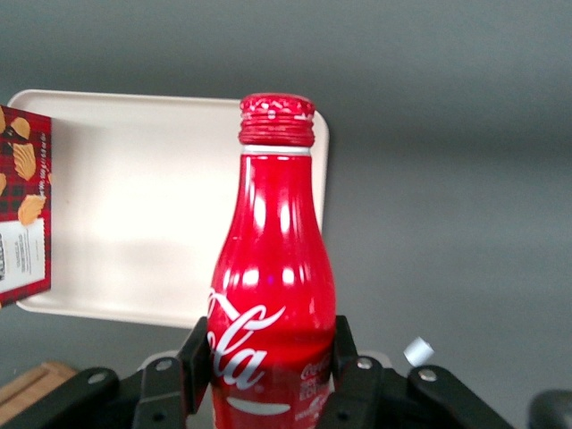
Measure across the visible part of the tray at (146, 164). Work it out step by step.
Physical size: about 27.5 cm
Edges: (115, 319), (126, 94)
Size in the image = sqrt((126 - 115)^2 + (319 - 94)^2) = 225 px
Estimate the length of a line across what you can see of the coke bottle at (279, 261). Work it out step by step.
Physical size: about 4.0 cm
Edges: (217, 261), (328, 261)
Size in the image = 328 - 217 = 111 px
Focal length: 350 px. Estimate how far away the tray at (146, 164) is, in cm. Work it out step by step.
Depth = focal length * physical size / size in the image = 350 * 27.5 / 225 = 42.8 cm
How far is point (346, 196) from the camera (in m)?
0.399
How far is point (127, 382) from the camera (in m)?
0.106
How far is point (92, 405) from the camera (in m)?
0.093
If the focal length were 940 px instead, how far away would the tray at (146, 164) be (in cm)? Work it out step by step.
Depth = focal length * physical size / size in the image = 940 * 27.5 / 225 = 114.9 cm
